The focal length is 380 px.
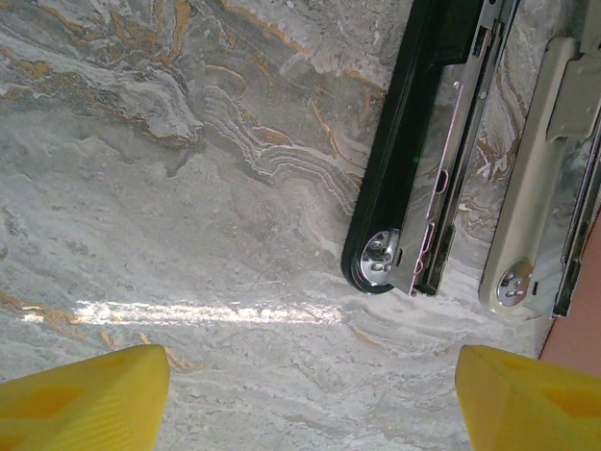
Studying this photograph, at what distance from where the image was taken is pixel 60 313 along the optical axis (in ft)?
0.47

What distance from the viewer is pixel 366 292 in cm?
18.5

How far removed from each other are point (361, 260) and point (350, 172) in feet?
0.13

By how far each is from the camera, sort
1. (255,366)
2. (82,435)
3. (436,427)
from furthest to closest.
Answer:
1. (436,427)
2. (255,366)
3. (82,435)

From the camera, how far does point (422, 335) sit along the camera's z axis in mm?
217

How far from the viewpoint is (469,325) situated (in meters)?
0.23

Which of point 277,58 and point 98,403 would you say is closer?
point 98,403

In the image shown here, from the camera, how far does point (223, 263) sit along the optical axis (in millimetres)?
162

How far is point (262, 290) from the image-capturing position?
0.17m

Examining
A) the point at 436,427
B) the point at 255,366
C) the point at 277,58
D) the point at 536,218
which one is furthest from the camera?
the point at 436,427

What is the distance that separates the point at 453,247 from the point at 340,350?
83 mm

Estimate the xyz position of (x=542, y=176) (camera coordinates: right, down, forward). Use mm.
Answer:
(130, -26, 198)

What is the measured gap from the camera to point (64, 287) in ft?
0.47

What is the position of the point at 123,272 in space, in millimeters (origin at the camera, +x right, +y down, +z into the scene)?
(-69, 18, 148)

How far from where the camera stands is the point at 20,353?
0.14 metres

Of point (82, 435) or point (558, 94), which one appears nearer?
point (82, 435)

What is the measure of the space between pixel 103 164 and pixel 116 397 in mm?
91

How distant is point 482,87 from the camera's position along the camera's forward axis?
0.15 meters

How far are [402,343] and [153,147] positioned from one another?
0.17 metres

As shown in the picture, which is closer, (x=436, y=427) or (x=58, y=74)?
(x=58, y=74)

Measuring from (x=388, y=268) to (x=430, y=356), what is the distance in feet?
0.27

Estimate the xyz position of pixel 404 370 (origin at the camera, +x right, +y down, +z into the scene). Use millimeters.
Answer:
(61, 85, 220)

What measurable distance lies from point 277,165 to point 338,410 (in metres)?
0.14
